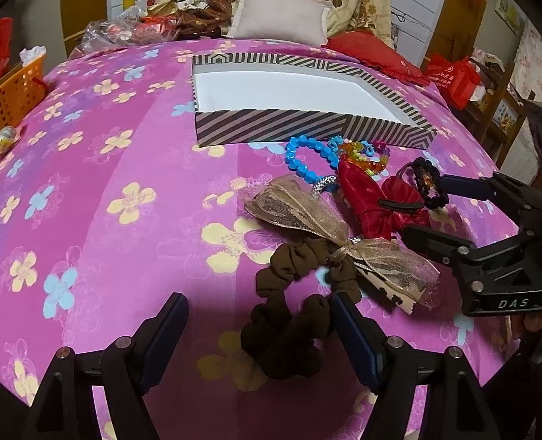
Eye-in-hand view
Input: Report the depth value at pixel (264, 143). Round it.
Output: 21 cm
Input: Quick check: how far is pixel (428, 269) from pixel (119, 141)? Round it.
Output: 29 cm
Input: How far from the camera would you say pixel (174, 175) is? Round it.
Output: 17 cm
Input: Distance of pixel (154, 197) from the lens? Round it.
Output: 16 cm
